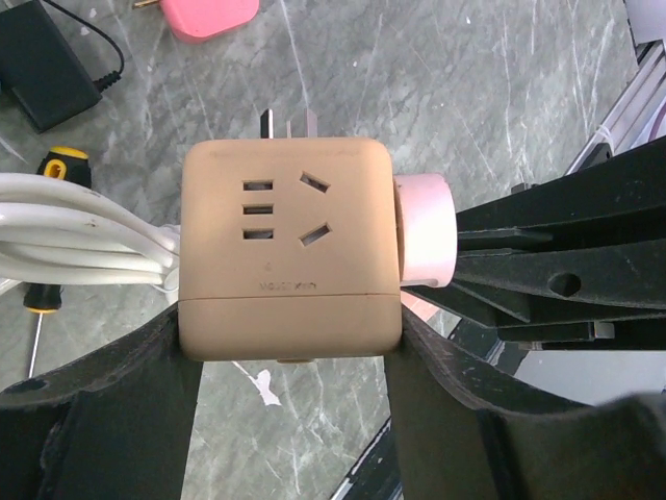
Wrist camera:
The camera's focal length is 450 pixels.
1. After swapping the black adapter with the tan socket cube near <290, 266>, is the tan socket cube near <290, 266> on the left or right side of the black adapter, as seen by the camera?
left
2. For a person standing opposite the camera and facing it, which side of the black adapter is the tan socket cube near <290, 266> on from their point of view, right or left?
left
3. Compared with the tan socket cube near <290, 266>, does the black adapter have more room between it and the photo's top edge?
no
4. Taking the top-left corner as the origin, which would have the minimum y pixel coordinate, the tan socket cube near <290, 266> or the black adapter?
the black adapter
5. In a nearest-first ordering of the black adapter and the tan socket cube near <290, 266> by distance from the camera, would placing the tan socket cube near <290, 266> first be wrong or correct?
correct
